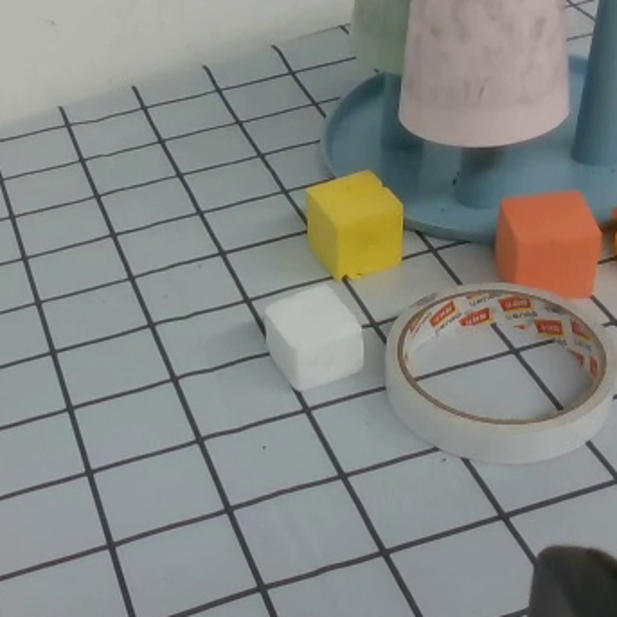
Q1. Which side edge of the image is the tape roll not close to, left or right?
A1. Left.

Q2. With columns numbered from the left edge, is the column shift that would bring the tape roll to the centre positive or negative?
A2. Negative.

